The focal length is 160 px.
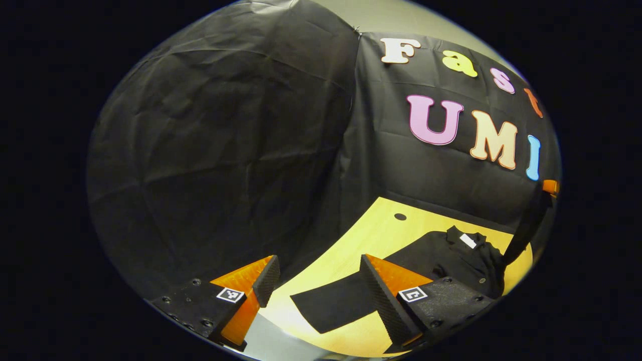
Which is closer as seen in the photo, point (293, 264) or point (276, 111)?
point (276, 111)

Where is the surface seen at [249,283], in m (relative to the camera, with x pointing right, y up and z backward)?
(-0.048, -0.076, -0.077)

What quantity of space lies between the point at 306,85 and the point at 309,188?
1.560 ft

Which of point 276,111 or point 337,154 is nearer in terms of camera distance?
point 276,111

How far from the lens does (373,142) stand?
843mm

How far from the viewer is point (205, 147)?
284 millimetres

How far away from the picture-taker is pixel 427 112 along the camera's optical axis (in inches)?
24.81

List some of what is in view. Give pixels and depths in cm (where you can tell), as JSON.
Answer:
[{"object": "garment", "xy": [441, 258], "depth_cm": 28.4}, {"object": "small white tag", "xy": [468, 240]}, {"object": "wooden table", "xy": [373, 233], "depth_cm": 41.8}]

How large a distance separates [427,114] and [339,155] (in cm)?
57.3

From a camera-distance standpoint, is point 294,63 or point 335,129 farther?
point 335,129

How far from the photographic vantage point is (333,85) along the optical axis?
621 mm

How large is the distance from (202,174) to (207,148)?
6.8 centimetres

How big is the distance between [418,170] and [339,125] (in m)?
0.49

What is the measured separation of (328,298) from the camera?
0.21 meters

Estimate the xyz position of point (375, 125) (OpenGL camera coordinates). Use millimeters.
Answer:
(312, 371, -818)

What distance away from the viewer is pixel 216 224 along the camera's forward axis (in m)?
0.35

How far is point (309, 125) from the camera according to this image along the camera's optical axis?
1.857ft

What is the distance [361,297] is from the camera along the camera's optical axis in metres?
0.22
